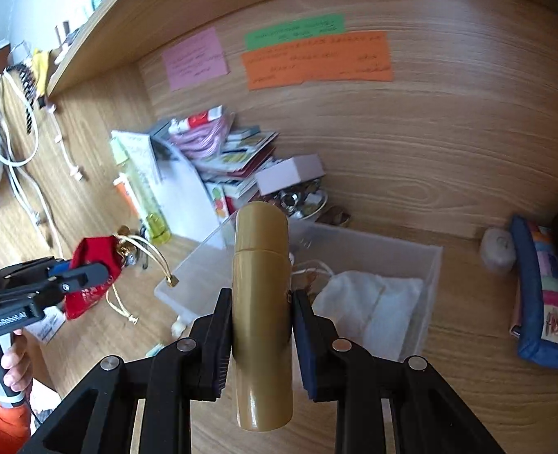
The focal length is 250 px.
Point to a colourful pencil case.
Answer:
(547, 287)

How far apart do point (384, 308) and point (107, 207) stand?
0.479 metres

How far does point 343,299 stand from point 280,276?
0.129 meters

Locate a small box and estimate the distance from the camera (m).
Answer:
(291, 174), 0.314 m

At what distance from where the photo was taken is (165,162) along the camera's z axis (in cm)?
33.0

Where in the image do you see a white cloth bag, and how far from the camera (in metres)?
[371,295], 0.216 metres

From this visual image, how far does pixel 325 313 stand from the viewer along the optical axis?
0.216m

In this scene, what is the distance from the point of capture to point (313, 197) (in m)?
0.343

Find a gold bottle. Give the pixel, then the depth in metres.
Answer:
[263,319], 0.100 metres

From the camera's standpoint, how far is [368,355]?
7.2 centimetres

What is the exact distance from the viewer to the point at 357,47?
229mm

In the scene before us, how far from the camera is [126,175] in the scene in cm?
35.4

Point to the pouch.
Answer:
(99, 252)

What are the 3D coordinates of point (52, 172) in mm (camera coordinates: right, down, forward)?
(-382, -99, 292)

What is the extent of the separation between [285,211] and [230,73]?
0.228 meters

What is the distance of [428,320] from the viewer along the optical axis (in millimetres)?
153

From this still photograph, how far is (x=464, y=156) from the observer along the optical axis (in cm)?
24.1

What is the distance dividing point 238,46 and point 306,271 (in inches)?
12.64

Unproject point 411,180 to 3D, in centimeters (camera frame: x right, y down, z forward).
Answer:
(17.8, -6.3, 30.1)

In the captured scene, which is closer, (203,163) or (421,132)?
(421,132)

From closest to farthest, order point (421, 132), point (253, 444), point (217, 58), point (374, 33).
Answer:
point (253, 444) < point (374, 33) < point (421, 132) < point (217, 58)

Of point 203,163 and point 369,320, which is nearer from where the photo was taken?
point 369,320
